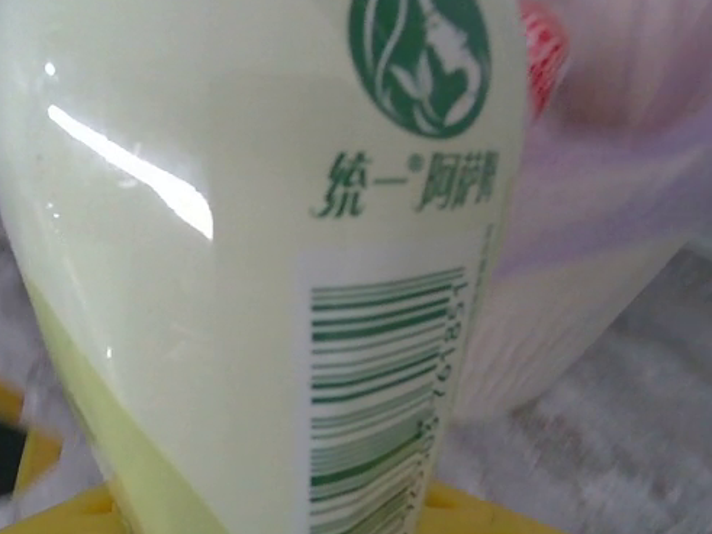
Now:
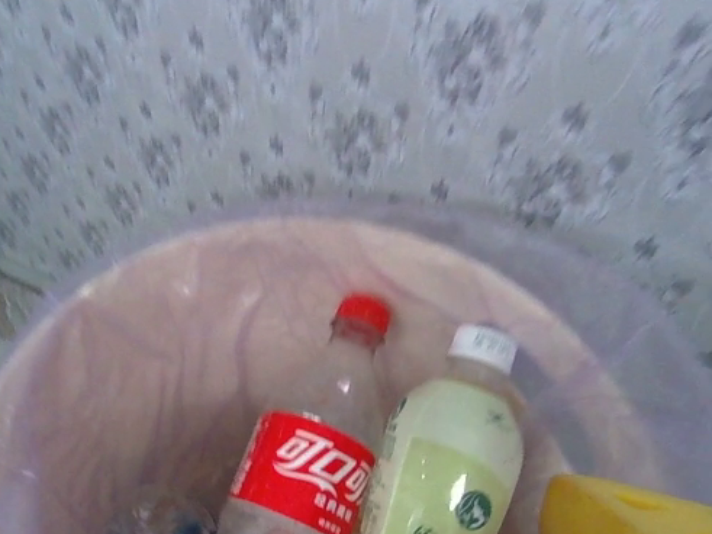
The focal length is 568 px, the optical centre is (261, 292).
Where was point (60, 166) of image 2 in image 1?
out of view
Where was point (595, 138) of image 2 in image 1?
out of view
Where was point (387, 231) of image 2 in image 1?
out of view
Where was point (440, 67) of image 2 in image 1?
out of view
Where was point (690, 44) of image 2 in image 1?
out of view
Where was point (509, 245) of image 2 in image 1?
out of view
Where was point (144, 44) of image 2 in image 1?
out of view
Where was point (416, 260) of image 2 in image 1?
out of view
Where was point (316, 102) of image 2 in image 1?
out of view
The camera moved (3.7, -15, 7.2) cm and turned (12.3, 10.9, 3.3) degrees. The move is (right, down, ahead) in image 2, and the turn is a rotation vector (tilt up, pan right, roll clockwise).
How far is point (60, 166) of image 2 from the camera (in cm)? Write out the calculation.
Same point in image 1: out of view, so can't triangulate
Depth: about 55.1 cm
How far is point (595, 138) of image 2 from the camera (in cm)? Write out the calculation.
Same point in image 1: out of view, so can't triangulate
Depth: about 28.4 cm
